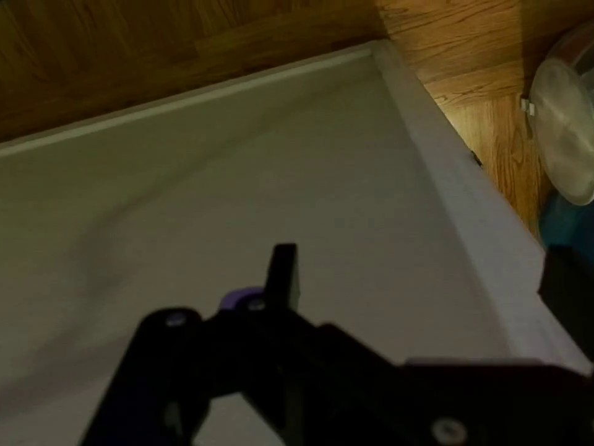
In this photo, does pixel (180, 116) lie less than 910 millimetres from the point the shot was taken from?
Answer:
no
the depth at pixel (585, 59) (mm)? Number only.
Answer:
1224
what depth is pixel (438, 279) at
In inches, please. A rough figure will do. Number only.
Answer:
16
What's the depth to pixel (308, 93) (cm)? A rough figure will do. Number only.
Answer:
117
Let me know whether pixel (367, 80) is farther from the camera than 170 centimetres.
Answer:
no
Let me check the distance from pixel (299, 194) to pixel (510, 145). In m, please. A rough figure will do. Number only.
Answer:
1.30
